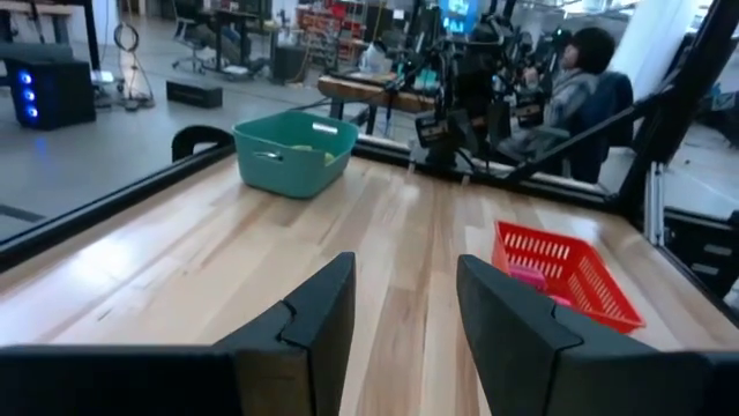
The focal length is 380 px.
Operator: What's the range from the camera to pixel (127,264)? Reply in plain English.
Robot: Relative to the camera, pixel (127,264) sits at a depth of 38.2 cm.
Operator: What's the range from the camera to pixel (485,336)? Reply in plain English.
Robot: Pixel (485,336) is at a depth of 8.4 cm.
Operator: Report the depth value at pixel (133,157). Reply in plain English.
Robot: From where the picture was taken, pixel (133,157) is about 228.2 cm away.
